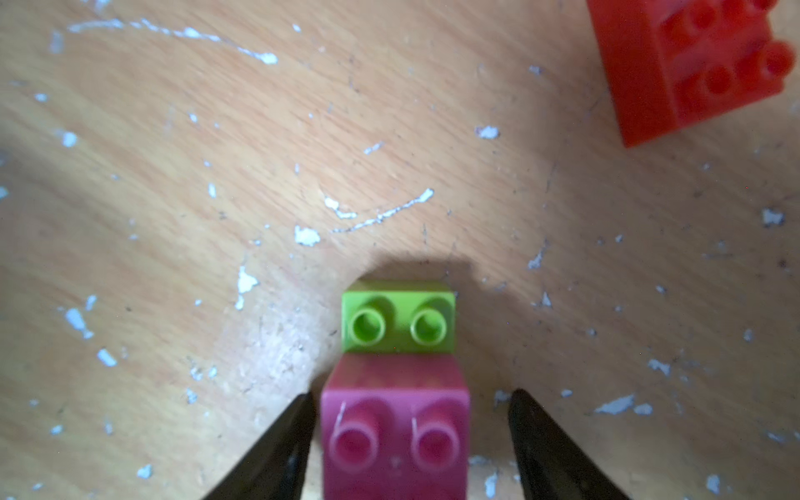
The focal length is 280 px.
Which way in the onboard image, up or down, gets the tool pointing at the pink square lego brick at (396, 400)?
Move the hand up.
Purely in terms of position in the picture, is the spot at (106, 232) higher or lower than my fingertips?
In the picture, the spot at (106, 232) appears higher than the fingertips.
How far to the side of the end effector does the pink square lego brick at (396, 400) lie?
0.2 centimeters to the left, more or less.
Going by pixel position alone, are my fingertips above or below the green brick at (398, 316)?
The fingertips appear below the green brick at (398, 316) in the photo.
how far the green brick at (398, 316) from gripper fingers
That's about 3.4 centimeters.
